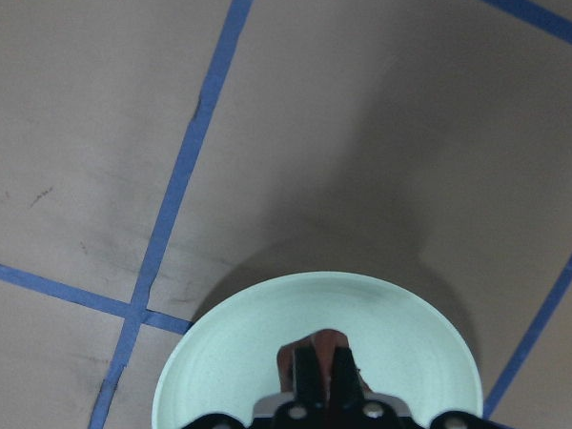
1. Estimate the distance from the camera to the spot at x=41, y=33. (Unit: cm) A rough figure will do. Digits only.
23
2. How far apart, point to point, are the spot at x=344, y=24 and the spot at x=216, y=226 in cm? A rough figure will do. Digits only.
13
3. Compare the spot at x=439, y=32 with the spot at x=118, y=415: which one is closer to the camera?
spot at x=439, y=32
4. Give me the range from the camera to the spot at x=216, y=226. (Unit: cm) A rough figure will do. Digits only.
26
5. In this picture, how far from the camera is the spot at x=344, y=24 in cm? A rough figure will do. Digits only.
23
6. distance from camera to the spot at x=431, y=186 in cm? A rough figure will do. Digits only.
26
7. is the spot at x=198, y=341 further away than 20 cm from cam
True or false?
true
